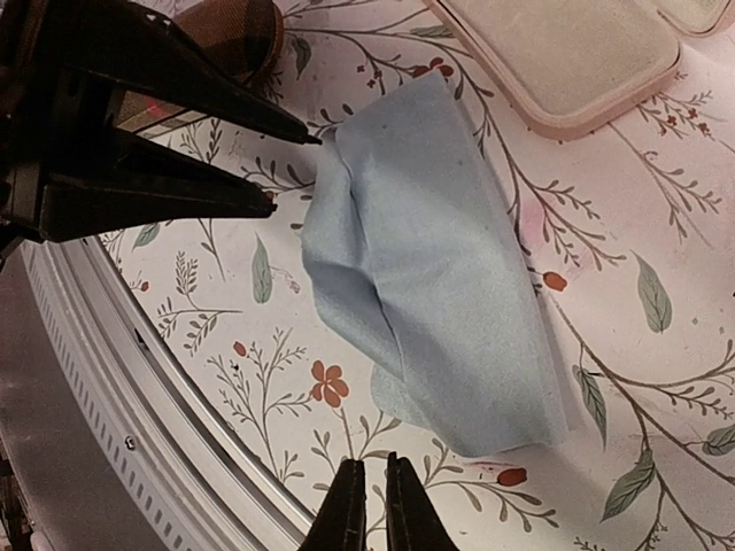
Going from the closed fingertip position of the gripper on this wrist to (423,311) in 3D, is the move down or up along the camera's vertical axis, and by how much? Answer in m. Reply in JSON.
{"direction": "up", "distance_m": 0.039}

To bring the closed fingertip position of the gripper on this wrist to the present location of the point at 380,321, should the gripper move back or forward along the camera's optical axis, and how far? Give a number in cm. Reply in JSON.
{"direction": "forward", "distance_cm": 4.0}

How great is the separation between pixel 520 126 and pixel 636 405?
4.12 inches

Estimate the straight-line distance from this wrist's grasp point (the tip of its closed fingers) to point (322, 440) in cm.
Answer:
6.5

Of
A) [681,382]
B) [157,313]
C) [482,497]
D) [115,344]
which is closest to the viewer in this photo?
[681,382]

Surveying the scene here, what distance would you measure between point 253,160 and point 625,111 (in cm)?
16.0

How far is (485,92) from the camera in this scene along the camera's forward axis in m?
0.133

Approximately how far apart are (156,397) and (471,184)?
0.204 metres

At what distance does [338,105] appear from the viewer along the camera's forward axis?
0.523ft

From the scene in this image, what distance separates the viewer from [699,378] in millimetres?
95

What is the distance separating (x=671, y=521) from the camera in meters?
0.092

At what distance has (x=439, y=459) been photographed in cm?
13.2

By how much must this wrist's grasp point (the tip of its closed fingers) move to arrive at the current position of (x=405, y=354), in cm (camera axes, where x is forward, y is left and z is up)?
(3.3, -1.1, 2.6)

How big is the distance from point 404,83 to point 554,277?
0.313 feet

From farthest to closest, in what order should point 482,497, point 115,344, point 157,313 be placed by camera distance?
point 115,344 > point 157,313 > point 482,497

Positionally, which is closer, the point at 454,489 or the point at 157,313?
the point at 454,489

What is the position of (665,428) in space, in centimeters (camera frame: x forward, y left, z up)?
(9.8, -9.9, -5.2)

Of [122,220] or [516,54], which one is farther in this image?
[516,54]

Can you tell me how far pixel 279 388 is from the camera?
0.534 ft

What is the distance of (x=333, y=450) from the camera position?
150mm

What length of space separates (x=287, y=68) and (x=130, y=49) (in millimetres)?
109

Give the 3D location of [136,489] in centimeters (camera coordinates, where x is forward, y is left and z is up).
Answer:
(20.9, 16.2, -15.0)

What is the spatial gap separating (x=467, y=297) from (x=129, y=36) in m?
0.130

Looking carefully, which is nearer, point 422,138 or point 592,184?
point 592,184

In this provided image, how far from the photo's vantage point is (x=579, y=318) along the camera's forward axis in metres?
0.115

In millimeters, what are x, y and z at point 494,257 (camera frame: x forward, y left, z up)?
(127, -42, 5)

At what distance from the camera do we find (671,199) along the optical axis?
0.338 feet
